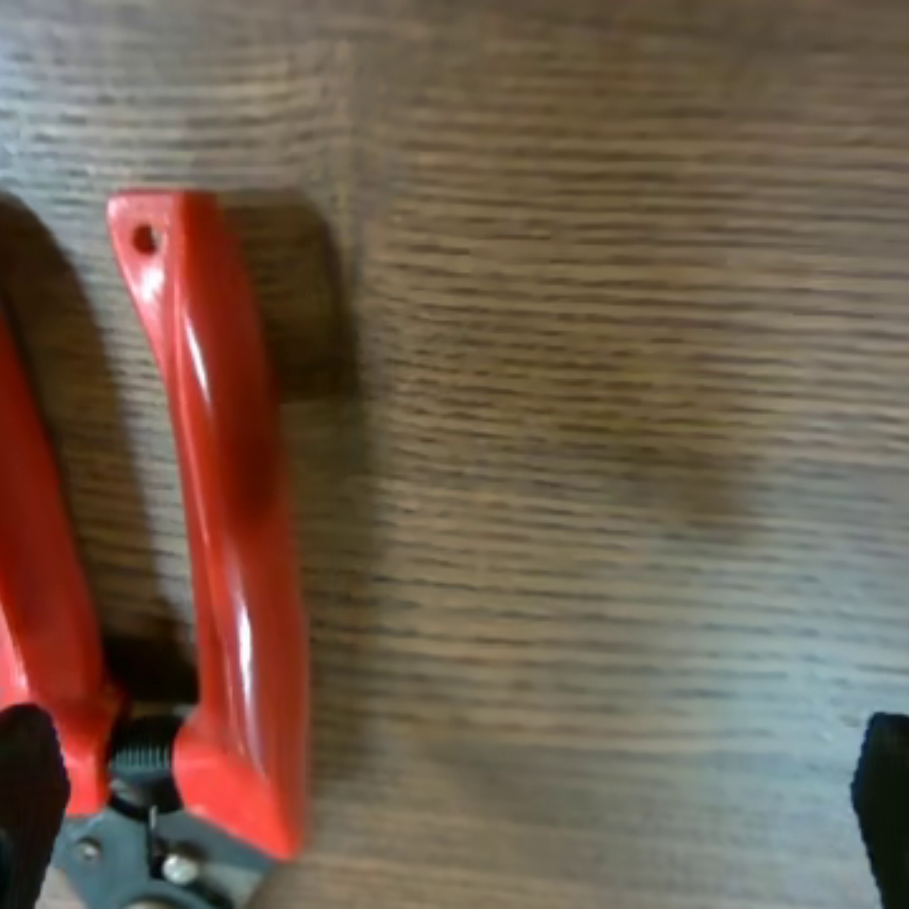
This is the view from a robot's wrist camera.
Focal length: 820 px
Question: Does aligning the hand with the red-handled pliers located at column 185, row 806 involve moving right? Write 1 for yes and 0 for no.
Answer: 0

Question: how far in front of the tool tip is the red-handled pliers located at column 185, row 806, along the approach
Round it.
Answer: 2 cm

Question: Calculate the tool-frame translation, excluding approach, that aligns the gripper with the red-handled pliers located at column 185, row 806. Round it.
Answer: left 4 cm and down 3 cm

